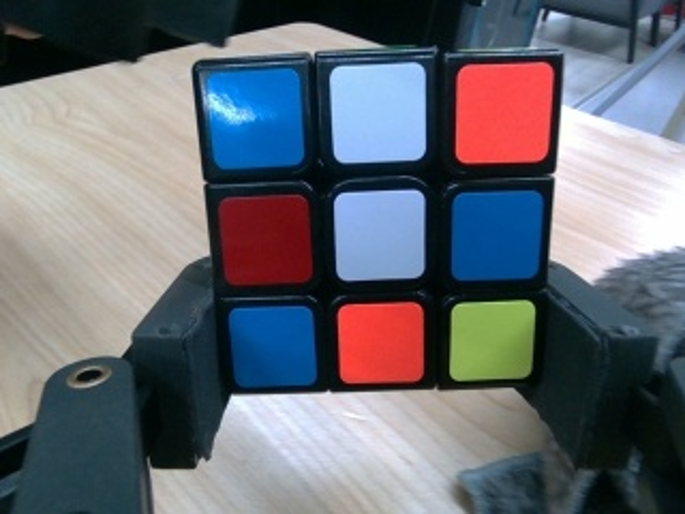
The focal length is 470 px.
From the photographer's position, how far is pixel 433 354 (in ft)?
0.28

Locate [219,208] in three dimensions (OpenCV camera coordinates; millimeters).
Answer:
(-21, -8, 77)

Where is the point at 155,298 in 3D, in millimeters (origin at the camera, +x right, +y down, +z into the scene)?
(-92, 20, 225)

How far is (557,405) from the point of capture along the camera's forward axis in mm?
80

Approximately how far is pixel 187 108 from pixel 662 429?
1.308ft

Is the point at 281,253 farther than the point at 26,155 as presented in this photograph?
No

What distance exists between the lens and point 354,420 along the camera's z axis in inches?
7.23

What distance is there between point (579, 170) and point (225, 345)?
0.34 meters

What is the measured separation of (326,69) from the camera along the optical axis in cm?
7.2

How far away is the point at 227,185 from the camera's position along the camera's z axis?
7.7cm

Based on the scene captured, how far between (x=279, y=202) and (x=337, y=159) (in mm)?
12

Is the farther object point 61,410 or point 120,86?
point 120,86

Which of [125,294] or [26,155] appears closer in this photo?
[125,294]

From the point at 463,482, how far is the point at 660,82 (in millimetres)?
2730

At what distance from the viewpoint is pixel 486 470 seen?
0.554 feet

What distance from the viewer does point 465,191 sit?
0.249 ft

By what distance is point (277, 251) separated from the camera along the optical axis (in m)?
0.08

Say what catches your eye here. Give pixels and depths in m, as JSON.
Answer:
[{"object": "cube", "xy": [377, 219], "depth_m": 0.077}]
